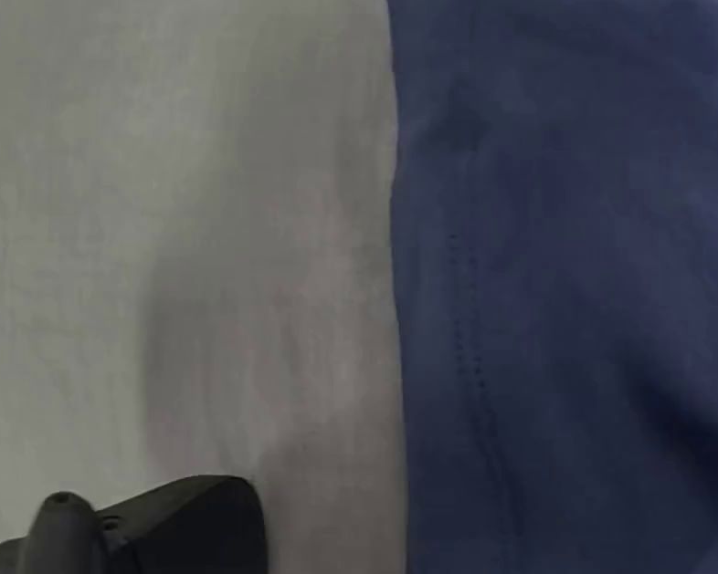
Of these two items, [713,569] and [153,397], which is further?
[153,397]

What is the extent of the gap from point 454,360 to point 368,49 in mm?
65

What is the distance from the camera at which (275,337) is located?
0.333 feet

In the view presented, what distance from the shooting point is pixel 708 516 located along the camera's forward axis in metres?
0.069

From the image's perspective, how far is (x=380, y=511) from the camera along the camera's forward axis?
94 mm

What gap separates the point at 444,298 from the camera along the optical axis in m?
0.084

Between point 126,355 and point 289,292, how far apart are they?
0.141 feet

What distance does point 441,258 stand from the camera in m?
0.085

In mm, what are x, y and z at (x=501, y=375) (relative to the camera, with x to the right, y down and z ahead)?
(23, 15, 81)

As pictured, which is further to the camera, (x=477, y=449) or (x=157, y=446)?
(x=157, y=446)

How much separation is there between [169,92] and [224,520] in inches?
3.53

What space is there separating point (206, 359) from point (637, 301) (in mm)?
83

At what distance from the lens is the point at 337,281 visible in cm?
9.8

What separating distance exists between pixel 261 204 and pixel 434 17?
50 millimetres

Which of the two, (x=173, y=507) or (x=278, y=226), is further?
(x=278, y=226)

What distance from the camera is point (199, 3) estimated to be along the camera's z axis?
11.4cm

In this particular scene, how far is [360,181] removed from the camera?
3.88 inches

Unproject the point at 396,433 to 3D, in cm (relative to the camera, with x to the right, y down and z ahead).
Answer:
(0.6, 2.7, 9.3)

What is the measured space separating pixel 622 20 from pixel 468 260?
0.169 feet

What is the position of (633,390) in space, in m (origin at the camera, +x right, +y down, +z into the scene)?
(0.043, 0.018, 0.075)

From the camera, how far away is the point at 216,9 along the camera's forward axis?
0.369 feet
